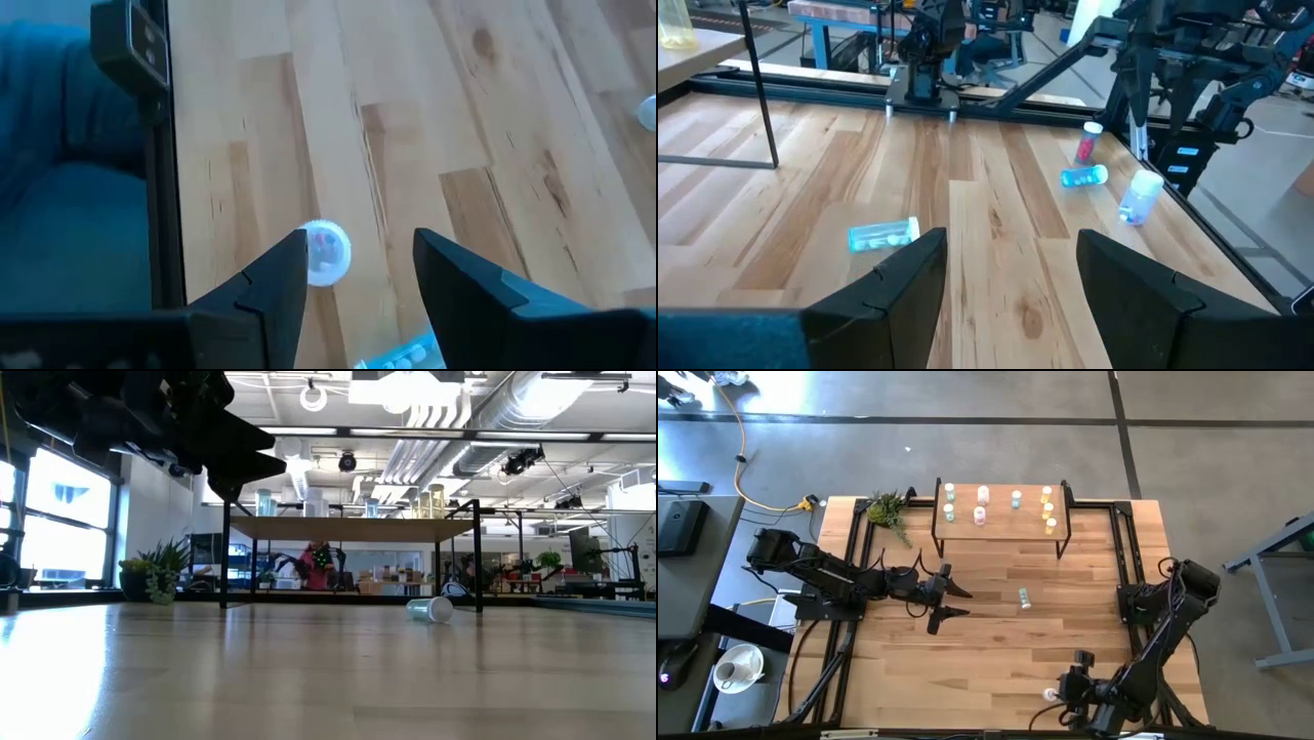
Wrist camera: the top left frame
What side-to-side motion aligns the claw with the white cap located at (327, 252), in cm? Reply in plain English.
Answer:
The left/right displacement of the white cap located at (327, 252) relative to the tool tip is 1.6 cm to the left.
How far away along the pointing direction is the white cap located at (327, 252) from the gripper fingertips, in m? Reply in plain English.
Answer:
Counting only the direction the gripper points, the white cap located at (327, 252) is ahead of the jaw tips by 0.094 m.
